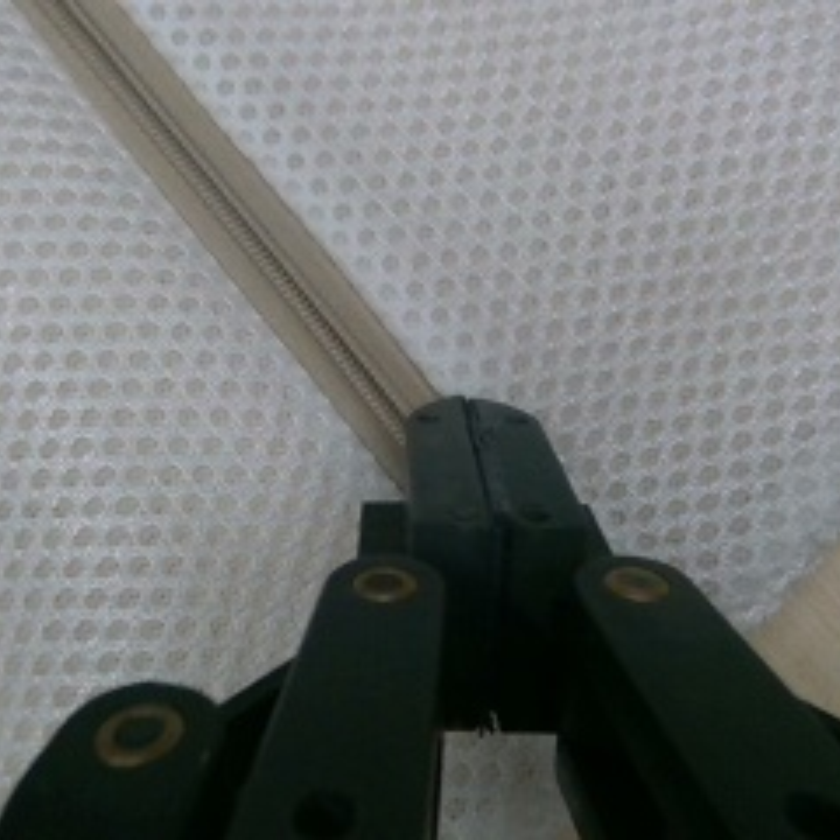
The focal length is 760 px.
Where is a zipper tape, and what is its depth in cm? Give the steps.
Pixel: (239, 211)
Opposite edges: (207, 245), (275, 190)
Size in the image = sqrt((275 - 207)^2 + (245 - 190)^2) = 87 px
Actual size ≈ 1.2 cm
Distance from the camera = focal length * actual size / size in the image = 760 * 1.2 / 87 = 10.5 cm
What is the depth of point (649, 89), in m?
0.119
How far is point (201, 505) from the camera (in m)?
0.097
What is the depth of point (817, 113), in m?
0.101
